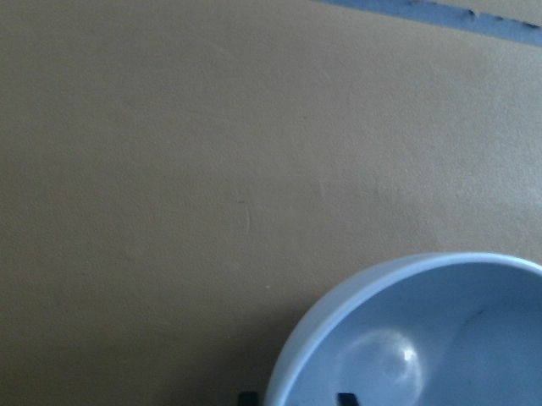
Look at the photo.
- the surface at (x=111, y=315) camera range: 16.0 cm
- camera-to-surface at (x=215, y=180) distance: 16.4 cm
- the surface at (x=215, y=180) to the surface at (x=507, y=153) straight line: 13.8 cm
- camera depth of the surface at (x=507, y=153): 18.7 cm
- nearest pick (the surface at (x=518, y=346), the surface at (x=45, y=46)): The surface at (x=45, y=46)
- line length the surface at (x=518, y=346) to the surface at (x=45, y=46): 23.3 cm
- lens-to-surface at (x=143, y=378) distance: 16.4 cm
